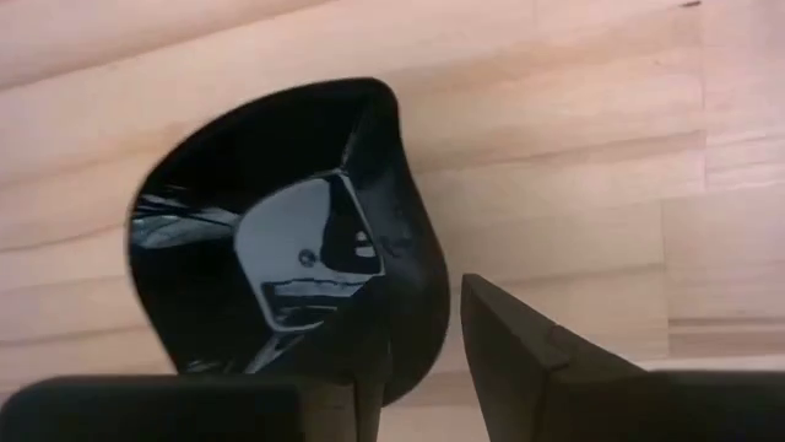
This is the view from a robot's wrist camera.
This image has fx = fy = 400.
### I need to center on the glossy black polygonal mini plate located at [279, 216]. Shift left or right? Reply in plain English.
To grasp the glossy black polygonal mini plate located at [279, 216], the jaws have to slide left.

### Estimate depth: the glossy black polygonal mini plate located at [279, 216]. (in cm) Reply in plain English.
The glossy black polygonal mini plate located at [279, 216] sits 10.7 centimetres from the camera.

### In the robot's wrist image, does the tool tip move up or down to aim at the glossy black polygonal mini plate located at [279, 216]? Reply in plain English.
To point straight at the glossy black polygonal mini plate located at [279, 216], the robot's hand shifts in its camera picture up.

